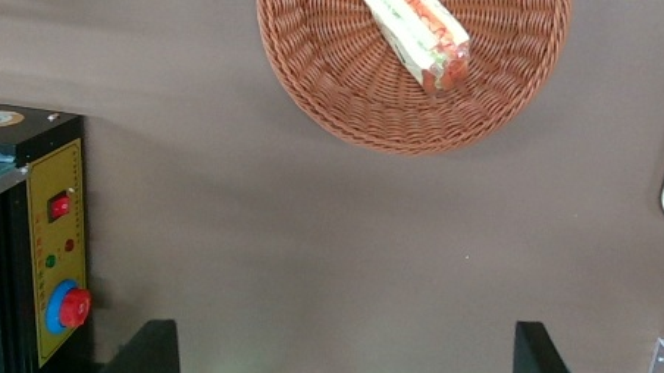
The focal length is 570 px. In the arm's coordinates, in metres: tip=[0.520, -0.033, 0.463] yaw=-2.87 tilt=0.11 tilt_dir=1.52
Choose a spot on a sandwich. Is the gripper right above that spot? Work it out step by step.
Sandwich: pixel (413, 19)
Going straight down, the gripper lands at: (393, 82)
Gap right in the picture ≈ 0.019 m
Gap up in the picture ≈ 0.069 m
Picture right, in the arm's axes = (cos(yaw), sin(yaw)) = (cos(-2.87), sin(-2.87)) = (-0.963, -0.268)
Picture up, in the arm's axes = (-sin(yaw), cos(yaw)) = (0.268, -0.963)
Move = gap right × picture right + gap up × picture up = 0.019 × (-0.963, -0.268) + 0.069 × (0.268, -0.963) = (0.000, -0.072) m
New position = tip + move = (0.520, -0.033) + (0.000, -0.072) = (0.520, -0.105) m
Length of the move = √(0.000² + (-0.072)²) = 0.072 m
Lined up (within 0.02 m)? 0.072 ≥ 0.02, so no
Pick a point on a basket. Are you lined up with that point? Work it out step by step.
Basket: pixel (318, 68)
Going straight down, the gripper lands at: (393, 82)
Gap right in the picture ≈ -0.077 m
Gap up in the picture ≈ 0.016 m
Picture right, in the arm's axes = (cos(yaw), sin(yaw)) = (cos(-2.87), sin(-2.87)) = (-0.963, -0.268)
Picture up, in the arm's axes = (-sin(yaw), cos(yaw)) = (0.268, -0.963)
Move = gap right × picture right + gap up × picture up = -0.077 × (-0.963, -0.268) + 0.016 × (0.268, -0.963) = (0.078, 0.005) m
New position = tip + move = (0.520, -0.033) + (0.078, 0.005) = (0.598, -0.028) m
Length of the move = √(0.078² + 0.005²) = 0.078 m
Lined up (within 0.02 m)? 0.078 ≥ 0.02, so no
